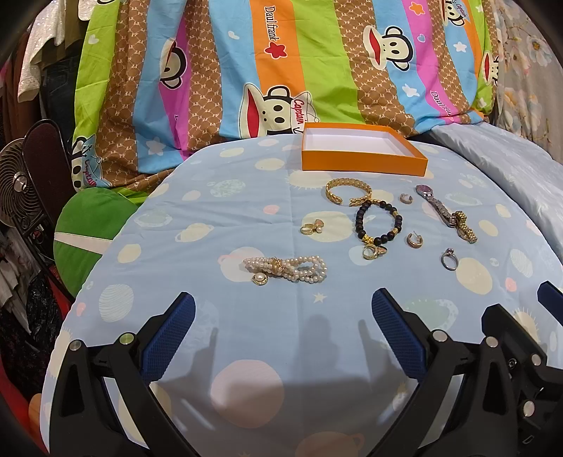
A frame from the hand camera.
camera-to-spot at pixel (153, 346) distance = 6.3 centimeters
range to the spot at pixel (149, 204) = 29.6 centimeters
the spot at pixel (345, 362) range from camera = 11.6 centimeters
depth of the spot at pixel (322, 167) = 31.4 centimeters
the spot at pixel (437, 222) camera distance = 20.6 centimeters
viewer distance to the spot at pixel (148, 327) = 7.2 centimeters
the spot at pixel (448, 184) z distance from camera = 27.0 centimeters
